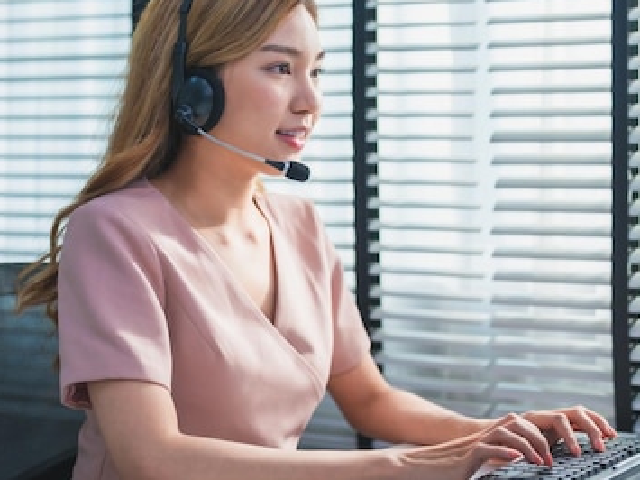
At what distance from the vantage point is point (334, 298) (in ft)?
6.85

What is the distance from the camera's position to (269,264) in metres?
1.94

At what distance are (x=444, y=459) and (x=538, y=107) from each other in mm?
904

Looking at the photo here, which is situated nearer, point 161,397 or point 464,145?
point 161,397

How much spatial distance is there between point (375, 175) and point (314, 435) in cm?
53

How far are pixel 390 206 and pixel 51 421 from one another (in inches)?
31.0

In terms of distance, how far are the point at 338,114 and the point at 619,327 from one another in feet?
2.34

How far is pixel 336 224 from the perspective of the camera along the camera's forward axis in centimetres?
249

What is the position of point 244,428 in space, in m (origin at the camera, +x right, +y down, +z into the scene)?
(-0.11, 0.27, 1.79)

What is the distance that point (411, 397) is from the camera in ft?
6.69

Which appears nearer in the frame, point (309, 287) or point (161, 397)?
point (161, 397)

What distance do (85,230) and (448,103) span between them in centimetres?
87

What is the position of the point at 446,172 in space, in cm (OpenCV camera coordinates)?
(24, -13, 236)

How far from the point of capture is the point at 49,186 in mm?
2858

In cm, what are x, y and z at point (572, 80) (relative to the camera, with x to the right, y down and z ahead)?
(46, -29, 222)

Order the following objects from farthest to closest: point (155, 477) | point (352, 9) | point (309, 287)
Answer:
point (352, 9)
point (309, 287)
point (155, 477)

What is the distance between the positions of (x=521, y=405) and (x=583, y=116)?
54 cm

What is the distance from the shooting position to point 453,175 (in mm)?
2348

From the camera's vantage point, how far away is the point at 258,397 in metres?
1.80

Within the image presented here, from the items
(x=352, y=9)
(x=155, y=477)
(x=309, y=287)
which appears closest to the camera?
(x=155, y=477)

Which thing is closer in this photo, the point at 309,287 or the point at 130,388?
the point at 130,388

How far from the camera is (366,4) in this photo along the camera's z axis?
2.41 m

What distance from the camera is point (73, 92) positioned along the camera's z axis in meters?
2.84
